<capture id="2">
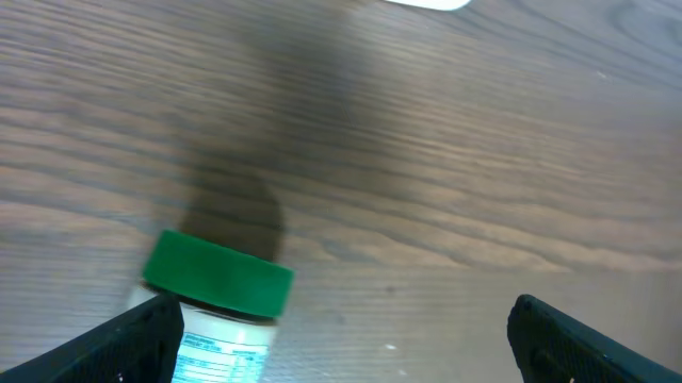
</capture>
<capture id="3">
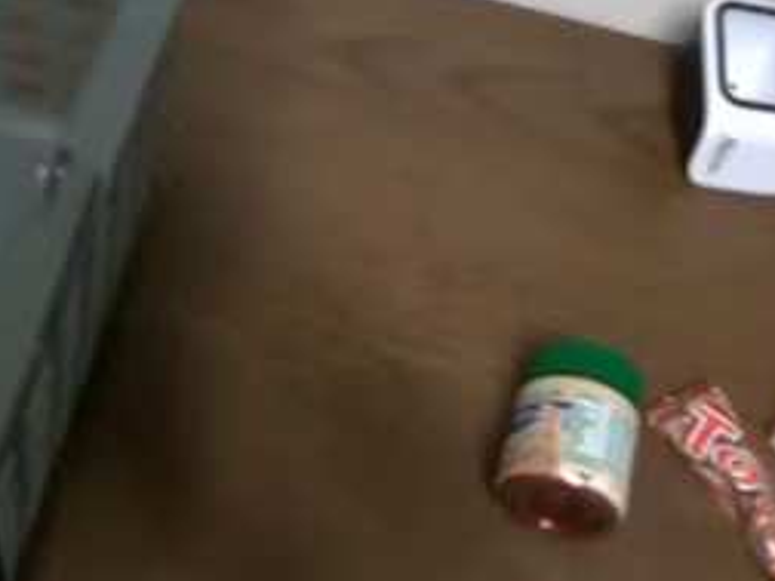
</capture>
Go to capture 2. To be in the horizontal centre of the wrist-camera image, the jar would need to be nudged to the right.
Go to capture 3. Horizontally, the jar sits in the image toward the right.
